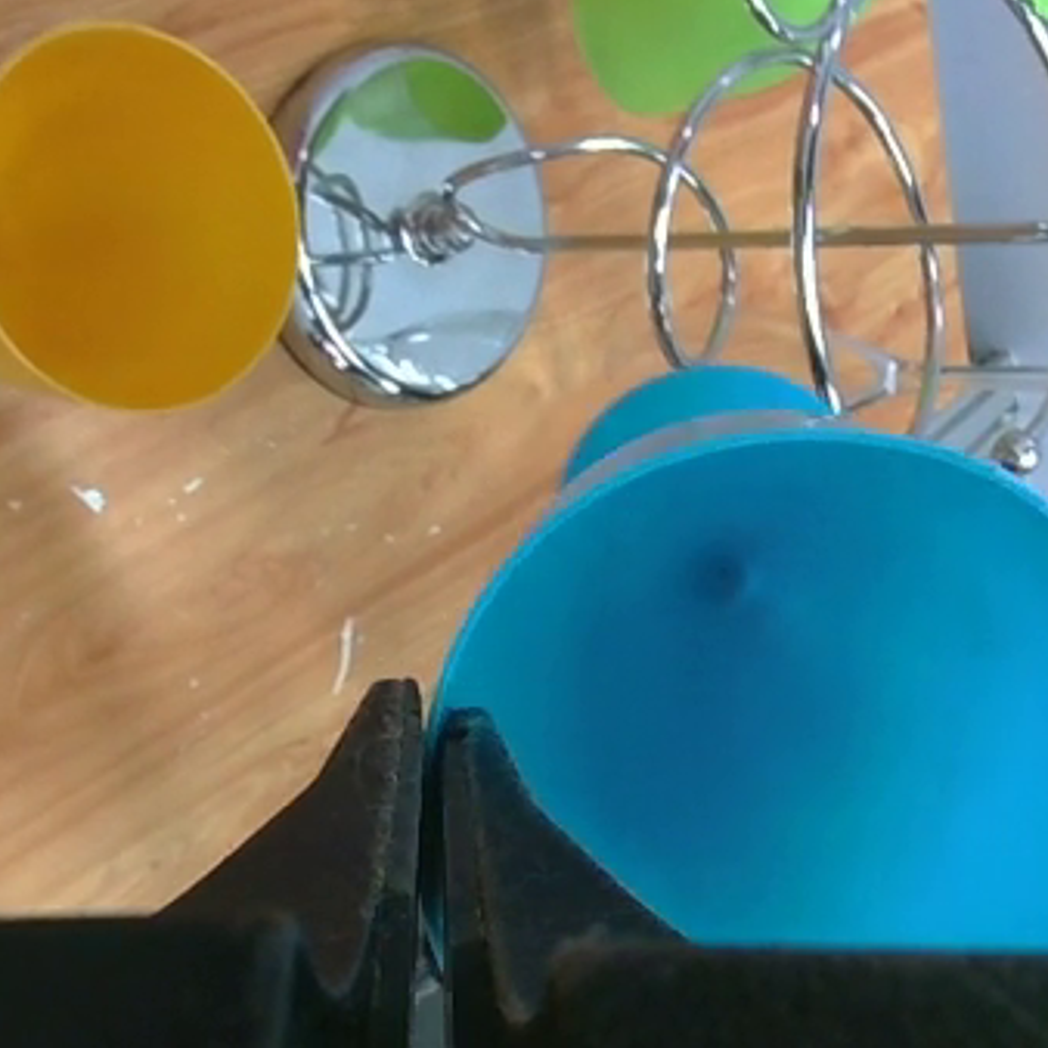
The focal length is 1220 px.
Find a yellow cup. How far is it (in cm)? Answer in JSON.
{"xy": [79, 234], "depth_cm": 33.8}
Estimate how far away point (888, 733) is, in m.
0.167
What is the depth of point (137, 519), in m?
0.458
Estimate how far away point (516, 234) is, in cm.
53.2
